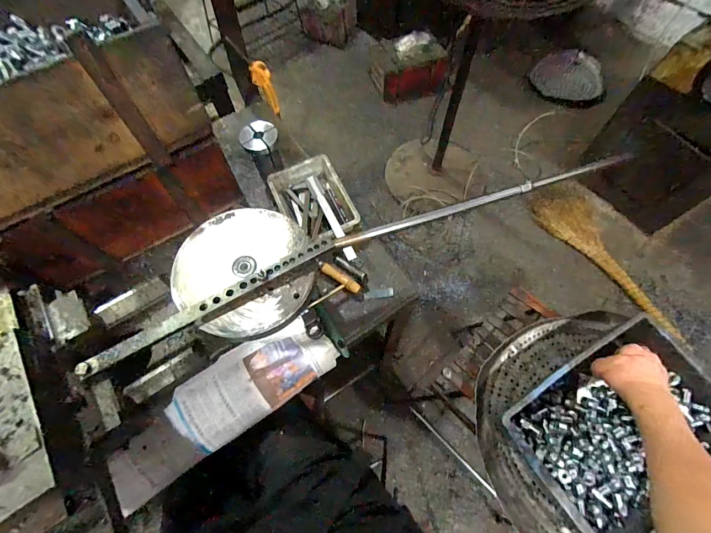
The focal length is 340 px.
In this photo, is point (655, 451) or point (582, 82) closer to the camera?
point (655, 451)

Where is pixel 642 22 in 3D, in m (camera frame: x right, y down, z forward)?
(1.684, -1.432, 2.000)

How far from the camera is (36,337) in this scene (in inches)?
15.99

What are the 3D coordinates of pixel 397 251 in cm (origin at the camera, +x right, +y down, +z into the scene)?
(18.2, -6.5, 147.0)

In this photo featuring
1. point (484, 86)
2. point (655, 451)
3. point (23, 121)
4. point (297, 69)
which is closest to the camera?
point (655, 451)

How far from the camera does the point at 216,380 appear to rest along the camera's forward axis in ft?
1.650

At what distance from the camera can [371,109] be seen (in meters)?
1.900

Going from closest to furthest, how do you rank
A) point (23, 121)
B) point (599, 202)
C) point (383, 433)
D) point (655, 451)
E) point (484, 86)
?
point (655, 451)
point (23, 121)
point (383, 433)
point (599, 202)
point (484, 86)

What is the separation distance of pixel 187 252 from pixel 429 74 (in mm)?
1785

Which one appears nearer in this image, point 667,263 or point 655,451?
point 655,451

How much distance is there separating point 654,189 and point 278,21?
2.307 m

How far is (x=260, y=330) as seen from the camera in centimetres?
42.8

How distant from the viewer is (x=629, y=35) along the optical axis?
2.058 metres

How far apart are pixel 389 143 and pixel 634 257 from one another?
4.031ft

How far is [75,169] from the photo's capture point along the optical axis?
1.531ft

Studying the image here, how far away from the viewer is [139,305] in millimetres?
473

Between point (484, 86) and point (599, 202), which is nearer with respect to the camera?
point (599, 202)

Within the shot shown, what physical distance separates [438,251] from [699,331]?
3.299 feet

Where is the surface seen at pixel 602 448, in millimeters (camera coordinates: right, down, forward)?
(347, 256, 479)

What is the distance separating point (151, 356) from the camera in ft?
1.473

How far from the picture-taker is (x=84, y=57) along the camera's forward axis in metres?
0.376

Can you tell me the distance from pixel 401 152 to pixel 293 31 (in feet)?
3.996

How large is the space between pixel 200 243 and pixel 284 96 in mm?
1696
